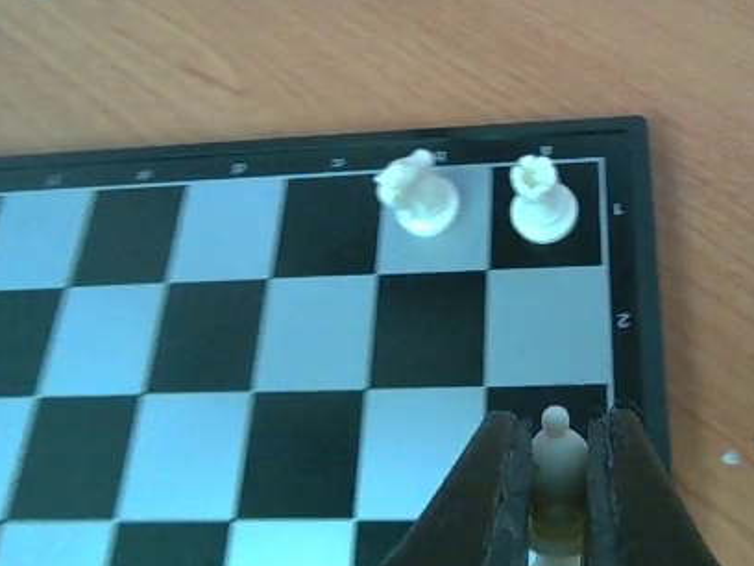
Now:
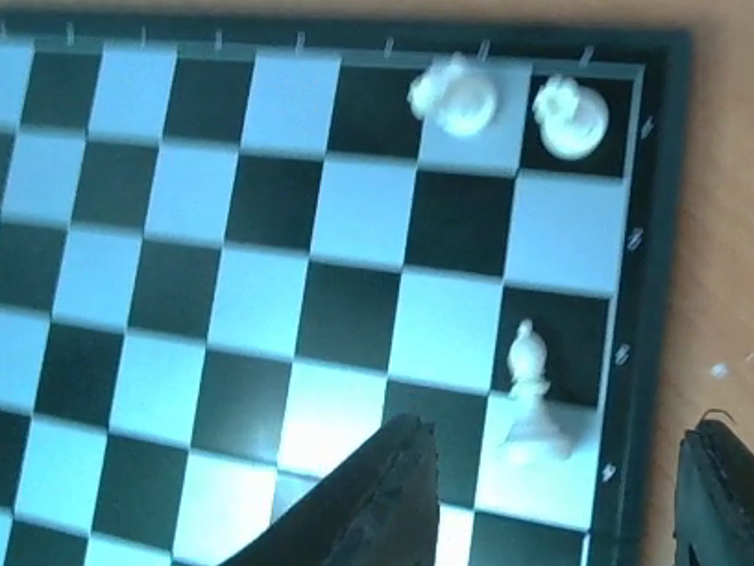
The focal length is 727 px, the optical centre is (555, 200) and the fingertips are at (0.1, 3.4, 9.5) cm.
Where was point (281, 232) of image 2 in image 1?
[218, 368]
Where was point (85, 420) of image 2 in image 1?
out of view
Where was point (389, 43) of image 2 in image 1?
[337, 164]
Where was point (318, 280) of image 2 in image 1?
[264, 418]
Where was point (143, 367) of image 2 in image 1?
[24, 565]
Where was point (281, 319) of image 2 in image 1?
[218, 473]
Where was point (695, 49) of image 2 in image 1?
[651, 133]
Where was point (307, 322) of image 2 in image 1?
[251, 472]
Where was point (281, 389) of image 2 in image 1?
[218, 562]
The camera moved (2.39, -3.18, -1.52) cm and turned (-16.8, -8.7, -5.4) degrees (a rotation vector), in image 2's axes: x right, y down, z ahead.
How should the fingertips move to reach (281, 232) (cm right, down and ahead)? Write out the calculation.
In image 1: (218, 368)
Lens distortion: small
With the camera's turn undone = (218, 368) rotated by (16.8, 8.7, 5.4) degrees = (346, 124)
Shift in y = 124 - 232 = -108 px
Pixels from centre = 124 - 200 = -76 px
Depth = (focal length × move down - pixels from centre × move ahead) / shift = (727 × (-3.18) - (-76) × (-1.52)) / (-108) = (-2311.86 - 115.52) / (-108) = -2427.38 / (-108) = 22.5 cm
Right of the camera = (x - centre x) × depth / focal length = (281 - 555) × 22.5 / 727 = -8.5 cm
Down from the camera = (y - centre y) × depth / focal length = (232 - 200) × 22.5 / 727 = 1.0 cm
From the fingertips = (right, down, depth) - fingertips = (-8.5, 1.0, 22.5) - (0.1, 3.4, 9.5) = (-8.6, -2.4, 13.0) cm
Would closing now pinch that exact spot? no
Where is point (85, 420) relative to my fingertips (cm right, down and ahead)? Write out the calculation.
In image 1: out of view, so can't triangulate
Estimated depth ≈ 23.4 cm
Right of the camera ≈ -15.3 cm
Down from the camera ≈ 7.2 cm
From the fingertips = (right, down, depth) - fingertips = (-15.3, 7.2, 23.4) - (0.1, 3.4, 9.5) = (-15.4, 3.8, 13.9) cm
Would closing now pinch that exact spot? no
